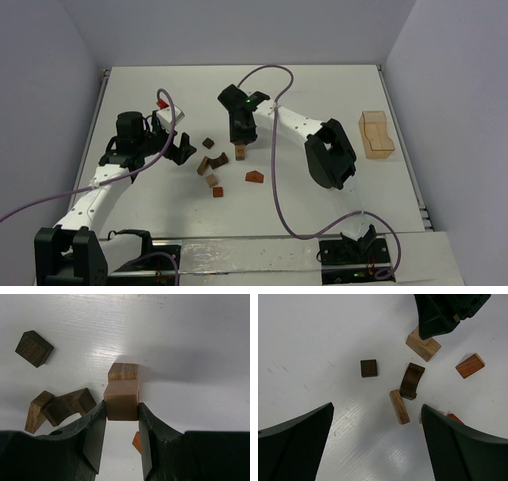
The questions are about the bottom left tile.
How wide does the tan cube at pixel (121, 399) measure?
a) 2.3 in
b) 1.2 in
b) 1.2 in
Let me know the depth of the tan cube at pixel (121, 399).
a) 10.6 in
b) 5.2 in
b) 5.2 in
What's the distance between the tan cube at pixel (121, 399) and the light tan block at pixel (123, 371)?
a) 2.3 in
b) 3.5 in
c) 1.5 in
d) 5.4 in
c) 1.5 in
